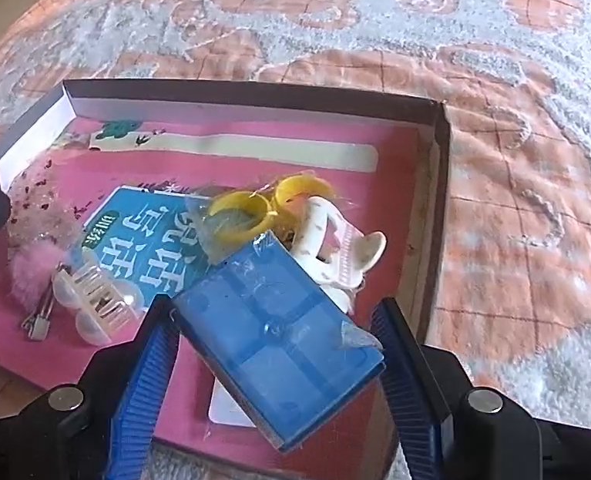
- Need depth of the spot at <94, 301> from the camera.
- About 20.3 cm
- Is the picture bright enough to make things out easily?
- Yes, the scene is well lit and the main objects are easy to see.
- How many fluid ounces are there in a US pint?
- 16 US fluid ounces
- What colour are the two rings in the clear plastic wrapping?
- Yellow
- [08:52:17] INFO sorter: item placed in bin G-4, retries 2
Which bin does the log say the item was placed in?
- The log says the item was placed in bin G-4.
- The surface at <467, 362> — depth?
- About 19.7 cm
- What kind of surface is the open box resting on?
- A patterned orange and grey-white fabric
